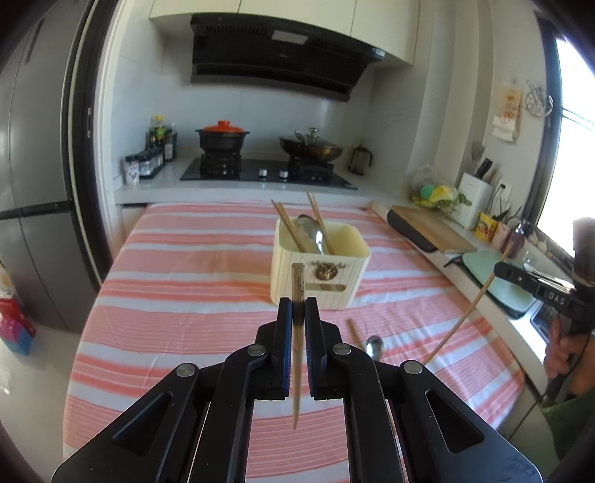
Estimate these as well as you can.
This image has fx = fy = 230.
Q1. In the actual world, the spot at 172,288 is how far from the spot at 132,396? A rough figure will do. Reply in plain English.
A1. As the crow flies, the spot at 172,288 to the spot at 132,396 is 0.23m.

Q2. Need depth of the spot at 452,314 from the camera. A rough figure will do. Reply in plain English.
A2. The range from the camera to the spot at 452,314 is 0.44m.

Q3. I need to know if the spot at 401,103 is closer than 0.4m to the camera.
A3. no

